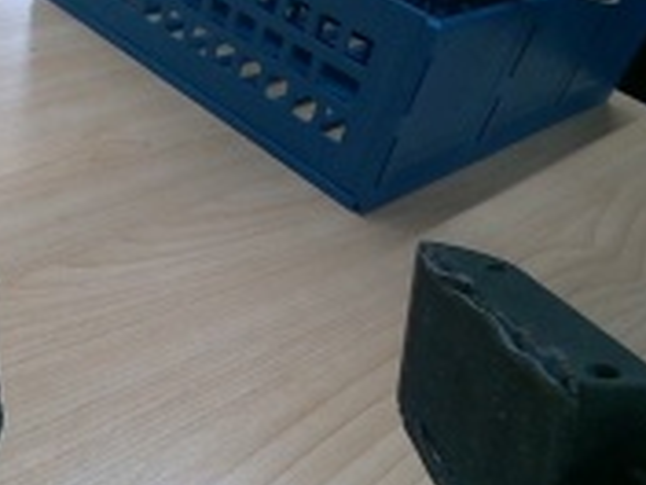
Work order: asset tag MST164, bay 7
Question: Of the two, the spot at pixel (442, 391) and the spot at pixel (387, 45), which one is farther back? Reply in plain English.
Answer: Between the spot at pixel (442, 391) and the spot at pixel (387, 45), the one lying at greater depth is the spot at pixel (387, 45).

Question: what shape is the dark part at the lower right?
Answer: It's a chunky block with a flat top and angled corners.

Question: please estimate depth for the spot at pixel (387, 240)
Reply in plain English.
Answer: The estimated depth of the spot at pixel (387, 240) from the camera is 357 mm.

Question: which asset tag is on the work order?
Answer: MST164

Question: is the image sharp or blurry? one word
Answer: Blurry

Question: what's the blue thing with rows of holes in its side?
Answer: a plastic crate or basket

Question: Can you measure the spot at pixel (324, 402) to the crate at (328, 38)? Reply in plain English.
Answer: From the spot at pixel (324, 402) to the crate at (328, 38) it is 163 mm.

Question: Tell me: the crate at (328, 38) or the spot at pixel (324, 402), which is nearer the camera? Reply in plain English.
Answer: Comparing the crate at (328, 38) with the spot at pixel (324, 402), the nearer to the camera is the spot at pixel (324, 402).

